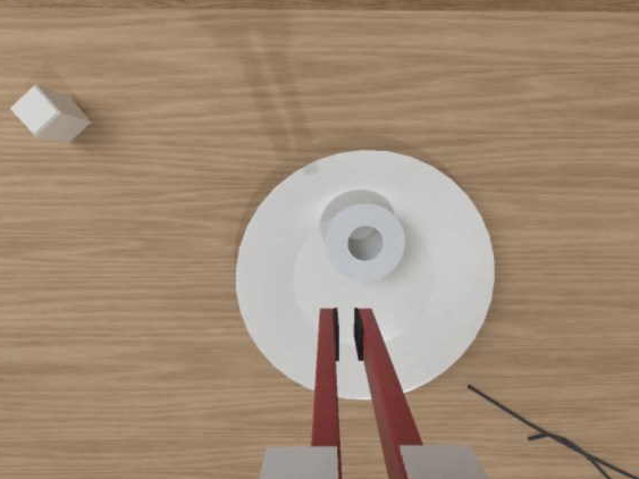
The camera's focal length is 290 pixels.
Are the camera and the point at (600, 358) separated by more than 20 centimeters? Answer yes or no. yes
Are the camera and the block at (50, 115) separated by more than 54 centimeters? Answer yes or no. no
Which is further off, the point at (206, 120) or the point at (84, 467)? the point at (84, 467)
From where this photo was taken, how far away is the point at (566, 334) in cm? 29.9 centimeters
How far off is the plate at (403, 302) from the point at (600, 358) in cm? 22.9 centimeters
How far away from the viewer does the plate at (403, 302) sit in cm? 29.2 centimeters
